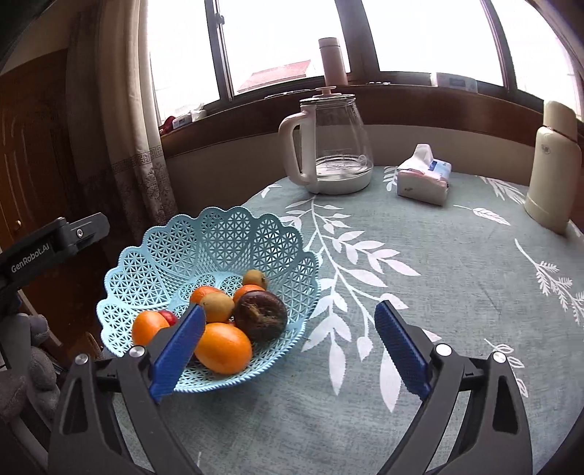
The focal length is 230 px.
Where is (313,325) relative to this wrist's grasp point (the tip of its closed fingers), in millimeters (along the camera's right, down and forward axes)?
(20, 39, 63)

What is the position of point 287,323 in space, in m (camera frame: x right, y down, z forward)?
(-0.002, 0.068, 0.179)

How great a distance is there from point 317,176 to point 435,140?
1.220 ft

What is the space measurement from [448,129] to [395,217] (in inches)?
15.65

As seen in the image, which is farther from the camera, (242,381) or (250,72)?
(250,72)

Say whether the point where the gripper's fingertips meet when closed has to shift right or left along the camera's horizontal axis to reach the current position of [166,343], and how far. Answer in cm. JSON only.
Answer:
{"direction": "left", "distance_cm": 5.0}

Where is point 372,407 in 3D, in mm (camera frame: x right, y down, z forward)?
(58, 117, 119)

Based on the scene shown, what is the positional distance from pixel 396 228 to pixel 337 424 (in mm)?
249

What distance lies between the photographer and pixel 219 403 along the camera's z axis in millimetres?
133

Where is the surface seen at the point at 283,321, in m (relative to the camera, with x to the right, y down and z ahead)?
(-0.005, 0.061, 0.165)

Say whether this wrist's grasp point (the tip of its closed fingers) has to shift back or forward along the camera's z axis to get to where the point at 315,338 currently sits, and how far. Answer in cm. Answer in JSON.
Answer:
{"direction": "forward", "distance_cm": 5.1}

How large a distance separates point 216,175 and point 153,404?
850mm

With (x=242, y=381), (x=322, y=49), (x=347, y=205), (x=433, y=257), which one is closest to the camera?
(x=242, y=381)

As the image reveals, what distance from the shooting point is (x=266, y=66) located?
26.10 inches

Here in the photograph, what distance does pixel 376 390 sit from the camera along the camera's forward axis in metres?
0.129

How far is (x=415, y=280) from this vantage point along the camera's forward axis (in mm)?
209

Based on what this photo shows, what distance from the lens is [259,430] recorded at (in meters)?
0.114

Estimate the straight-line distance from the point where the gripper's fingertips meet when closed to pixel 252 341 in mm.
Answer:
60

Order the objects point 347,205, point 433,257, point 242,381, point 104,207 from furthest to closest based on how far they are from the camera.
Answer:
point 104,207
point 347,205
point 433,257
point 242,381

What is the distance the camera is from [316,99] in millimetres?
336

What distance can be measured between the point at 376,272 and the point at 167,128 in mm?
992

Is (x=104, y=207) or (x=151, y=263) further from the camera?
(x=104, y=207)

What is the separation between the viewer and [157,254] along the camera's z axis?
0.240m

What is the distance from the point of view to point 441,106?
1.342 ft

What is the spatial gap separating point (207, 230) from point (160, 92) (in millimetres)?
1198

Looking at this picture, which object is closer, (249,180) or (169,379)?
(169,379)

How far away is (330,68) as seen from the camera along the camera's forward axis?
0.481 metres
